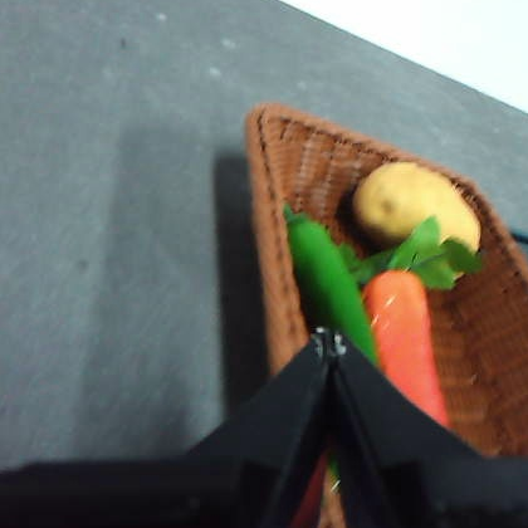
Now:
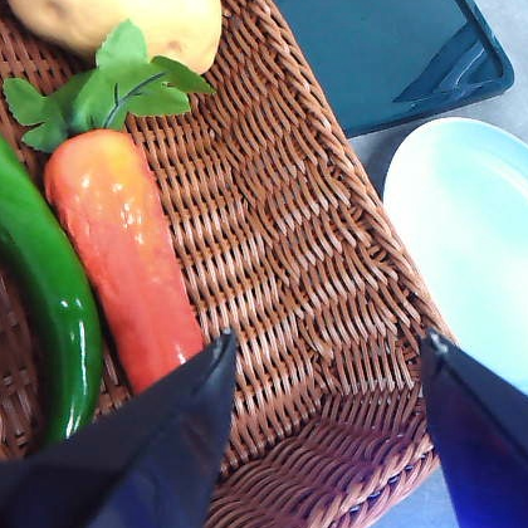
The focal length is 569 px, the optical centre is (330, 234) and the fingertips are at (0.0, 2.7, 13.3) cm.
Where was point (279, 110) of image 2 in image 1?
[515, 308]
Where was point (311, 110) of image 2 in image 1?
out of view
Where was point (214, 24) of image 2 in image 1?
[476, 242]
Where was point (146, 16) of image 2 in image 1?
[441, 221]
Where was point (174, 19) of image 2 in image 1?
[454, 230]
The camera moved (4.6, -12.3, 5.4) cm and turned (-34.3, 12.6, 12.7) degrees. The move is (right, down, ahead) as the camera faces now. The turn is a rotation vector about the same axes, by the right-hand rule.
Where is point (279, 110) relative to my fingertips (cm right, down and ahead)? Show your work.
Match in image 1: (515, 308)
Lens distortion: small
Without the rotation = (515, 308) rotated by (34.3, -12.6, -12.7) degrees = (367, -82)
Shift in y = -82 - 110 = -192 px
Pixels from centre = -82 - 234 = -316 px
Depth = (focal length * move down - pixels from centre * move ahead) / shift = (569 * (-12.3) - (-316) * 5.4) / (-192) = (-6998.7 - (-1706.4)) / (-192) = -5292.3 / (-192) = 27.6 cm
Right of the camera = (x - centre x) * depth / focal length = (279 - 330) * 27.6 / 569 = -2.5 cm
Down from the camera = (y - centre y) * depth / focal length = (110 - 234) * 27.6 / 569 = -6.0 cm
Offset = (right, down, depth) - fingertips = (-2.5, -6.0, 27.6) - (0.0, 2.7, 13.3) = (-2.5, -8.7, 14.3) cm
Between the fingers? no
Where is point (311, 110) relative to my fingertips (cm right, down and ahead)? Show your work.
Match in image 1: out of view, so can't triangulate
Estimated depth ~ 26.9 cm
Right of the camera = (x - centre x) * depth / focal length = (311 - 330) * 26.9 / 569 = -0.9 cm
Down from the camera = (y - centre y) * depth / focal length = (110 - 234) * 26.9 / 569 = -5.9 cm
Offset = (right, down, depth) - fingertips = (-0.9, -5.9, 26.9) - (0.0, 2.7, 13.3) = (-0.9, -8.6, 13.6) cm
Between the fingers? no
